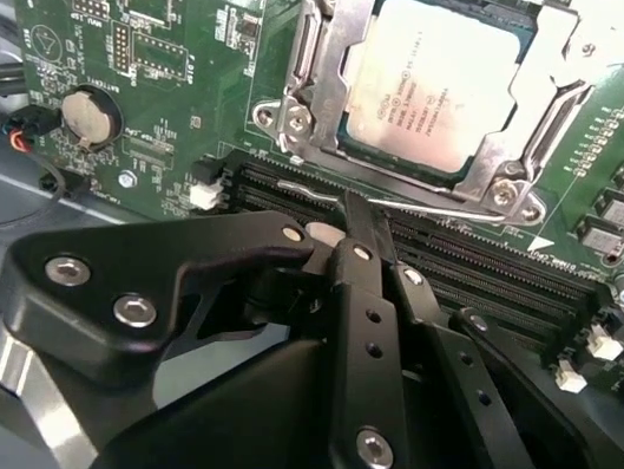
**How far does the camera sit from pixel (512, 362)?**
About 104 mm from the camera.

**distance from camera to pixel (387, 307)?**
97 mm or so.

**How far back from the lens is the green motherboard at (175, 71)?**
Looks like 163 mm.

**In terms of depth, which comes first from the camera: the cpu at (440, 80) or the thin metal lever at (445, 209)?**
The cpu is closer.

**what depth is pixel (11, 338) at**
About 70 mm from the camera.

**Is it more than 300 mm from the camera to pixel (376, 246)? (Y/N)**
N

**From the camera's point of view, is pixel (254, 377) more than 170 mm away? (Y/N)**
N

**Is pixel (43, 430) more remote from the camera than pixel (195, 297)? (Y/N)**
N

